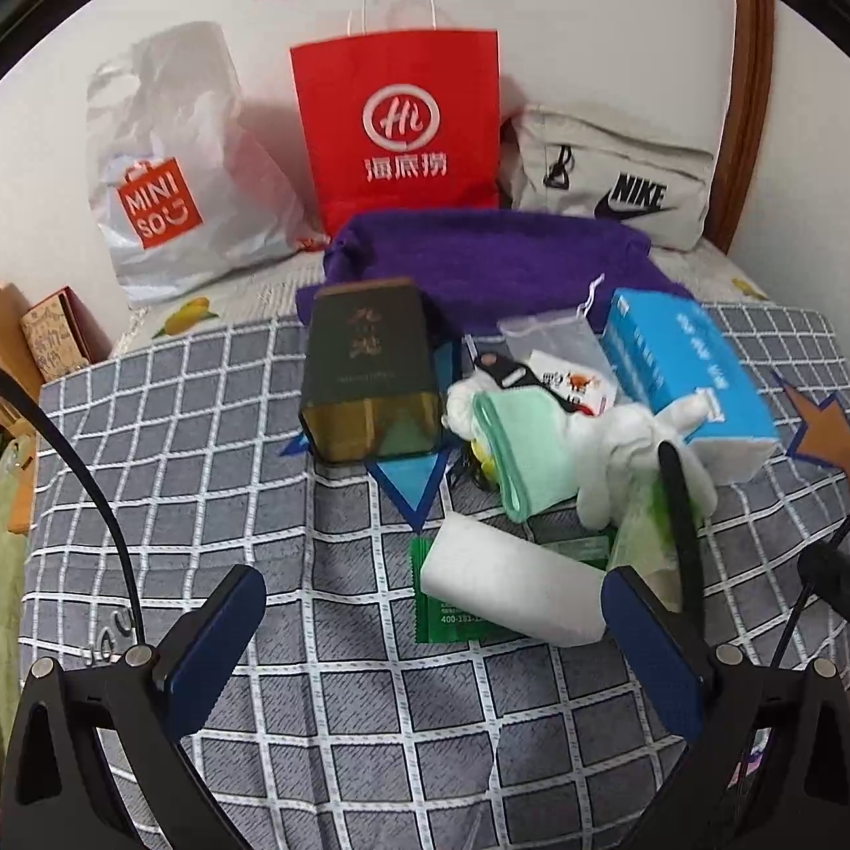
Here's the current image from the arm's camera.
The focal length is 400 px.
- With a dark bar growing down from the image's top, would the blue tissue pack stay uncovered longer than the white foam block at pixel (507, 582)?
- No.
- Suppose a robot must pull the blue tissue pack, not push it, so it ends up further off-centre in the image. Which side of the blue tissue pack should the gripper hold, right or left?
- Right.
